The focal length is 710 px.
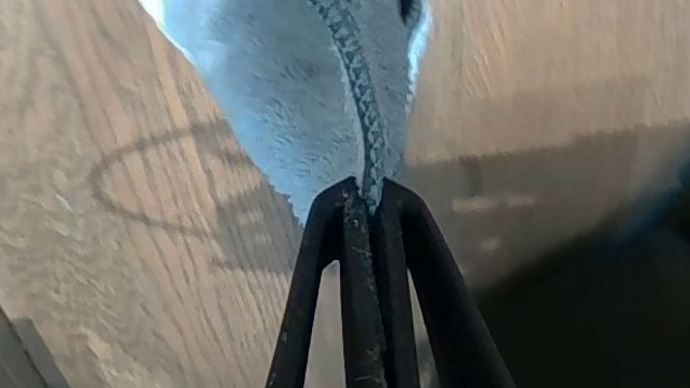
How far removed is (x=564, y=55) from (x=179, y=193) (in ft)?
0.912

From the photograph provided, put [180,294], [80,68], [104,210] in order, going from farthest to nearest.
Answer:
[180,294], [104,210], [80,68]

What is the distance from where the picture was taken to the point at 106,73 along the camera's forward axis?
44.3 cm

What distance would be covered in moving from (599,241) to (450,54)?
0.220 metres

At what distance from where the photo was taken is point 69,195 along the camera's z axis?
49.4 cm

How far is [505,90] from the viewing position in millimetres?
487

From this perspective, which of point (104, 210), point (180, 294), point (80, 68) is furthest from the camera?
point (180, 294)

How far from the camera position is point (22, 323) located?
1.850ft

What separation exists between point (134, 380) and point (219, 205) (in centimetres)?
21.6

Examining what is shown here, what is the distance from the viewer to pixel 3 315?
55.1 centimetres

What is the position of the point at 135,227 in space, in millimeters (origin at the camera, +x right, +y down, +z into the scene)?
(-156, 25, 517)

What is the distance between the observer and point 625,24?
467mm

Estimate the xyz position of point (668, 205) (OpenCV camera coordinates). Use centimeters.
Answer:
(25.2, 1.0, 56.7)

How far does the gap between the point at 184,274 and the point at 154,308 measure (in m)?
0.047

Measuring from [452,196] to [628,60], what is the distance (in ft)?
0.490

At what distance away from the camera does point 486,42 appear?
464mm

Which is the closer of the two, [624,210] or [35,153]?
[35,153]

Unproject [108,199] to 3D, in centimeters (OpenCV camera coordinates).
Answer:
(-17.0, 0.5, 50.1)

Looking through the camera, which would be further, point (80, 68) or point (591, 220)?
point (591, 220)

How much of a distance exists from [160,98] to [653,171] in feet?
1.189

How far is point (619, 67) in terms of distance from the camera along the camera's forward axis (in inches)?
19.16

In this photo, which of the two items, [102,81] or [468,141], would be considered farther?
[468,141]

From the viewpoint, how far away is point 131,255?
0.532m
